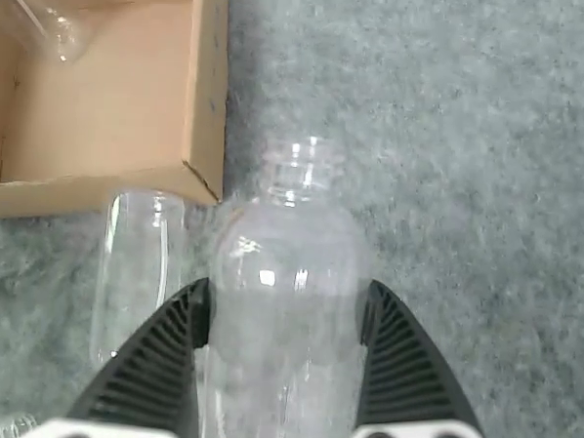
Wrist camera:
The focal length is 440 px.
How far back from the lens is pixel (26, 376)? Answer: 9.5 in
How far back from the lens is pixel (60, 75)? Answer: 12.3 in
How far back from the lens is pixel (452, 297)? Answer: 8.8 in
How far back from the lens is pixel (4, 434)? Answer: 9.1 in
